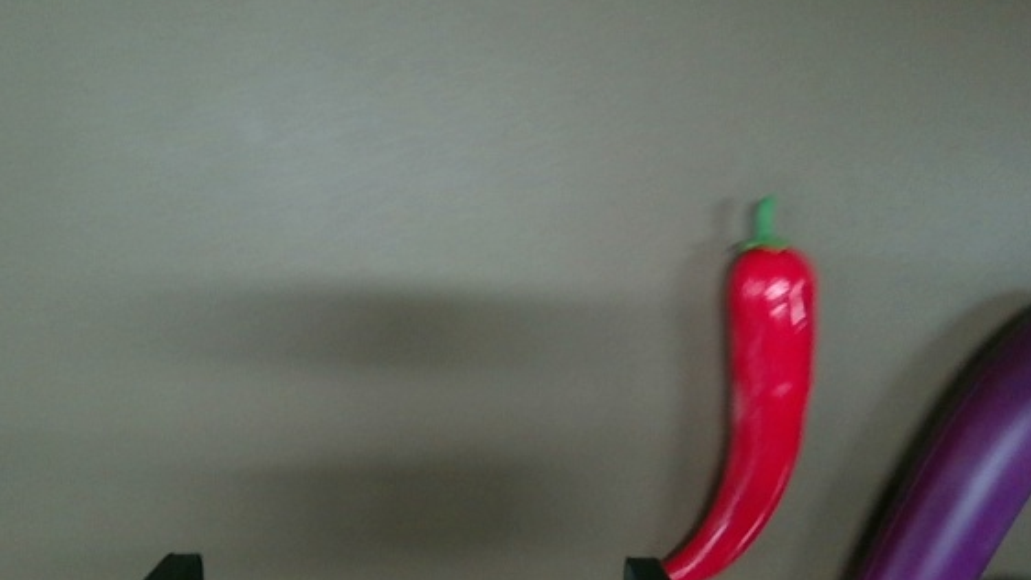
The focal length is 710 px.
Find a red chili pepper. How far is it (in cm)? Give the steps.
Location: (771, 279)
Endpoints: (717, 574), (790, 248)
Size in pixels = √((790 - 717)² + (574 - 248)²) = 334 px
Actual size ≈ 13.5 cm
Depth = focal length · actual size / size in pixels = 710 · 13.5 / 334 = 28.7 cm
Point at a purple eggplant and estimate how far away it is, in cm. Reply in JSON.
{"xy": [975, 478], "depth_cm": 27.9}
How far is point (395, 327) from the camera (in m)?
0.28
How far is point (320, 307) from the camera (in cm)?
27.7
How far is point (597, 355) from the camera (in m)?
0.29
